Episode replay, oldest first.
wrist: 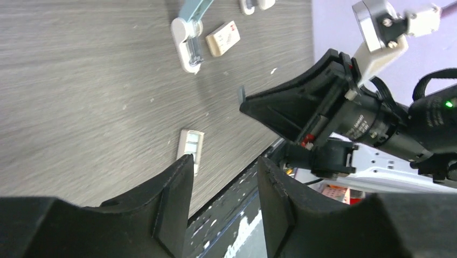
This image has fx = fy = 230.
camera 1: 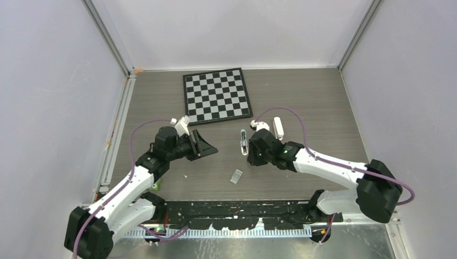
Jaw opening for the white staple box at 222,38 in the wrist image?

About 0.034 m

